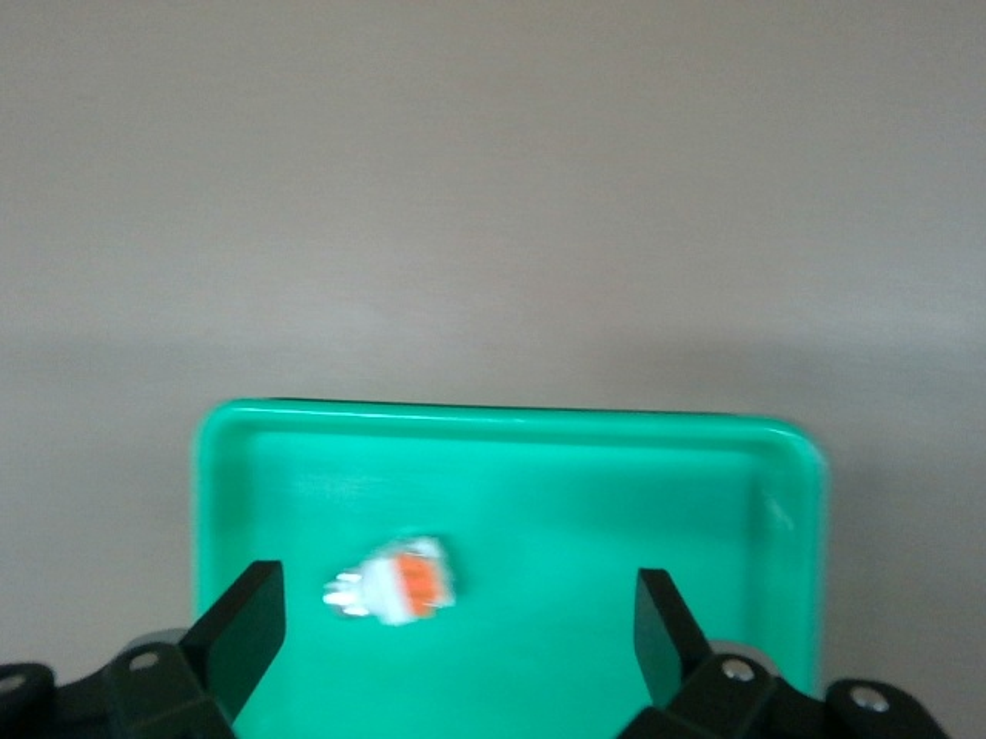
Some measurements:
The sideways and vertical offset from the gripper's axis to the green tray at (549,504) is 2 in to the right and 1 in down.
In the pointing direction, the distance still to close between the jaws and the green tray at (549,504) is 7 in.
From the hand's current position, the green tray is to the right.
